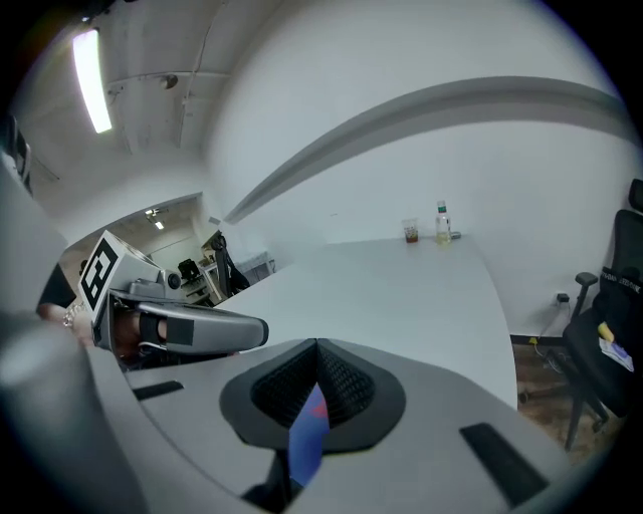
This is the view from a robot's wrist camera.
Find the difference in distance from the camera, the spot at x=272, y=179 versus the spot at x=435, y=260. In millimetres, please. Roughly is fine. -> Approx. 810 mm.
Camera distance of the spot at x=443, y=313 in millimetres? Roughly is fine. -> Approx. 272 mm.
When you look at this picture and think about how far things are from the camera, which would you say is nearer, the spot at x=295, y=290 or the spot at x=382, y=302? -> The spot at x=382, y=302.
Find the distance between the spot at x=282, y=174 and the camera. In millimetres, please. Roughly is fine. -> Approx. 1246 mm.
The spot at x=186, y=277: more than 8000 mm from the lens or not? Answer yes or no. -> No.
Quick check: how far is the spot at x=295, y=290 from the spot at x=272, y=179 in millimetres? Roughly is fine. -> Approx. 1194 mm.
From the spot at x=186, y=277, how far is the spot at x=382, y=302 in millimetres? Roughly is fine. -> Approx. 7134 mm.
